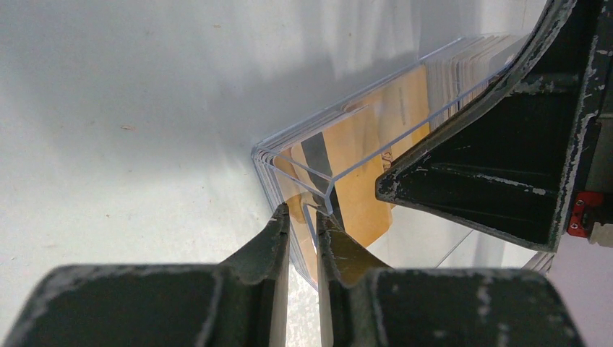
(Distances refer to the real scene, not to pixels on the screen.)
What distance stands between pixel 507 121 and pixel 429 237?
193mm

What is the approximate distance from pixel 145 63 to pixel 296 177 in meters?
0.079

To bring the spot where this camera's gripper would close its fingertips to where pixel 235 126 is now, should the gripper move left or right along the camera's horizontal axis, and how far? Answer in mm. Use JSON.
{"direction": "left", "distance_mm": 33}

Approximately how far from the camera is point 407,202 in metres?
0.160

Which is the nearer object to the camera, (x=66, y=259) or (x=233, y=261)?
(x=233, y=261)

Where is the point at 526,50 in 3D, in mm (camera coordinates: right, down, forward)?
(76, -43, 107)

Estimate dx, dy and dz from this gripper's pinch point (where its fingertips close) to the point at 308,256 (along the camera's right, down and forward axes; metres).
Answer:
(0.001, 0.027, 0.023)

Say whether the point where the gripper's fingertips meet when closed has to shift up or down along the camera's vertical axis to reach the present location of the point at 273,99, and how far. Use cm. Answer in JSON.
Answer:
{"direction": "up", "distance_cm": 5.6}

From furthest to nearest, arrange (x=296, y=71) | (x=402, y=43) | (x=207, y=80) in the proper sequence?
(x=402, y=43) > (x=296, y=71) > (x=207, y=80)

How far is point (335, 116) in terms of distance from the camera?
6.90 inches

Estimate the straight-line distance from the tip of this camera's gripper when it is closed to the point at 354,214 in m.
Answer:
0.040

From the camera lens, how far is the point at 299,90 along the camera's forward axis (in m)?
0.161

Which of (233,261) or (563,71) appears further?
(563,71)

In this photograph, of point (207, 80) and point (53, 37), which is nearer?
point (53, 37)

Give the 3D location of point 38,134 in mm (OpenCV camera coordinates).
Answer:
(-92, -13, 104)

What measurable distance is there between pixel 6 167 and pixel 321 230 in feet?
0.350

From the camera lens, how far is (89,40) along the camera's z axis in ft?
0.345

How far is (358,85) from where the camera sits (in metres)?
0.184

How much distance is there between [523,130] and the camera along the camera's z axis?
11.9cm

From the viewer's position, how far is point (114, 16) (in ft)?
0.352

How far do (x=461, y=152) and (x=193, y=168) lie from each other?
0.119 m

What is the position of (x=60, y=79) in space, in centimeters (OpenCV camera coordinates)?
(-8.4, -3.2, 10.3)

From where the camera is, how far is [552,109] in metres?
0.111

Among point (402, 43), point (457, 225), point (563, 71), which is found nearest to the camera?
point (563, 71)

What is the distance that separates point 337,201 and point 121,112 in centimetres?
10.7

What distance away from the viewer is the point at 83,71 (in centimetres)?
10.6
